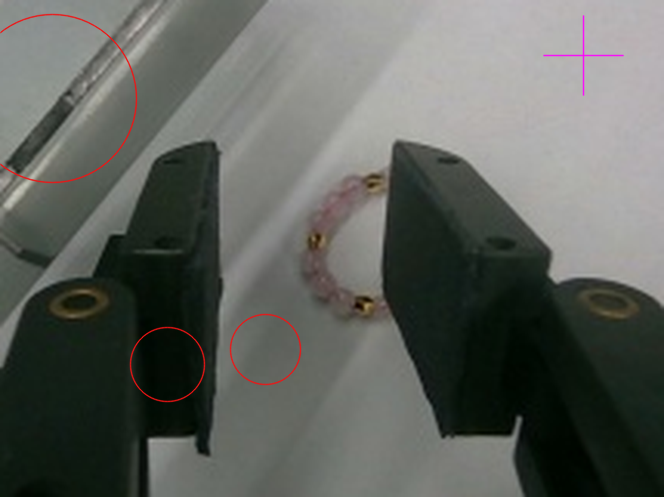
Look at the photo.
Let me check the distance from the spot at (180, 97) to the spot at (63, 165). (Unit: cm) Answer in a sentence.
It's about 3.6 cm.
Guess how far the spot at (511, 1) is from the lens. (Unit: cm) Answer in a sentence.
It's 13.3 cm away.
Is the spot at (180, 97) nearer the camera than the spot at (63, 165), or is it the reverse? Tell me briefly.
Closer: the spot at (63, 165)
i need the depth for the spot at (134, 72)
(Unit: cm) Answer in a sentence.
I'd estimate 8.9 cm.
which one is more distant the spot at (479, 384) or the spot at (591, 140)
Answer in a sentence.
The spot at (591, 140), it's more distant.
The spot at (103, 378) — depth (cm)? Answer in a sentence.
It's roughly 6.0 cm from the lens.
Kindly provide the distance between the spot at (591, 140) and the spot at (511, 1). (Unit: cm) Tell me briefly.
Estimated: 3.1 cm.
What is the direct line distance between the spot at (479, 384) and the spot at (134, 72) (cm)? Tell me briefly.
Looks like 6.0 cm.
